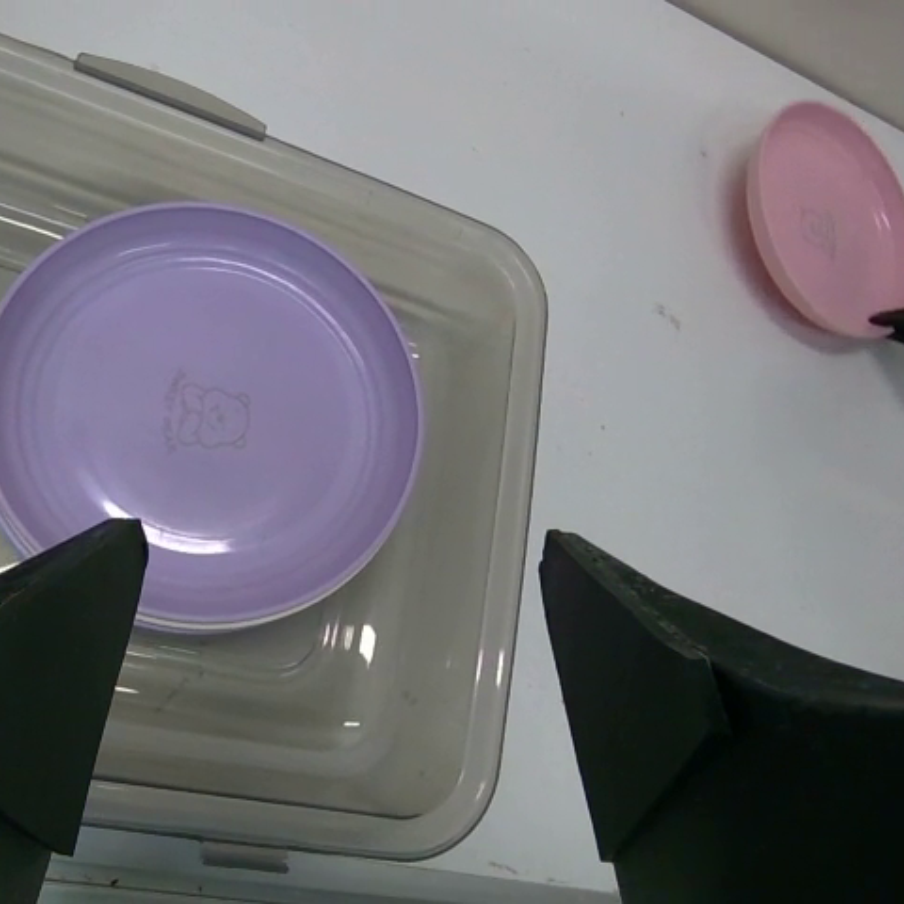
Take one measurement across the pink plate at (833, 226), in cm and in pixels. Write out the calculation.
Actual size ≈ 20.2 cm
Opposite edges: (778, 116), (888, 335)
Size in pixels = √((888 − 778)² + (335 − 116)²) = 245 px
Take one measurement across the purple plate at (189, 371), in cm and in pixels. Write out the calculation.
Actual size ≈ 19.7 cm
Opposite edges: (4, 299), (390, 526)
Size in pixels = √((390 − 4)² + (526 − 299)²) = 448 px
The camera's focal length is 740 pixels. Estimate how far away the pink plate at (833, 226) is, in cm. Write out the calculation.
Depth = focal length × actual size ÷ size in pixels = 740 × 20.2 ÷ 245 = 61.0 cm
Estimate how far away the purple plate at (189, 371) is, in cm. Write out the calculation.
Depth = focal length × actual size ÷ size in pixels = 740 × 19.7 ÷ 448 = 32.5 cm
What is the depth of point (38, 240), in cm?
39.4
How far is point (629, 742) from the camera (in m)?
0.098
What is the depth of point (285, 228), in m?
0.355
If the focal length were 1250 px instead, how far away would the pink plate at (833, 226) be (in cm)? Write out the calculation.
Depth = focal length × actual size ÷ size in pixels = 1250 × 20.2 ÷ 245 = 103.1 cm
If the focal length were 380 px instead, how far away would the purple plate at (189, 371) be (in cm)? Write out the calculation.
Depth = focal length × actual size ÷ size in pixels = 380 × 19.7 ÷ 448 = 16.7 cm
